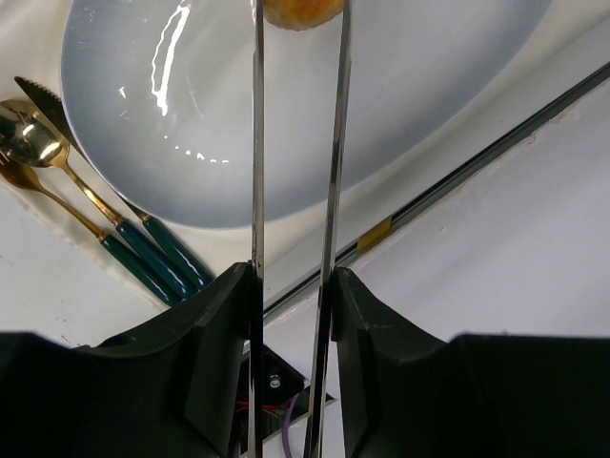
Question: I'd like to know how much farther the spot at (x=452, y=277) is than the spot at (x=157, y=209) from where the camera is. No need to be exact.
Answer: 9 centimeters

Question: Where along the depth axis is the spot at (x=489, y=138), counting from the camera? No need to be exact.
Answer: 28 centimeters

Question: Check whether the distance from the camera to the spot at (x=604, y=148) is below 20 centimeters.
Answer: no

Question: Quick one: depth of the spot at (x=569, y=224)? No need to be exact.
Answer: 32 centimeters

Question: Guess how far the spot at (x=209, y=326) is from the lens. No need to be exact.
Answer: 9 centimeters

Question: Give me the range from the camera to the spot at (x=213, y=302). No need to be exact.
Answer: 10 centimeters

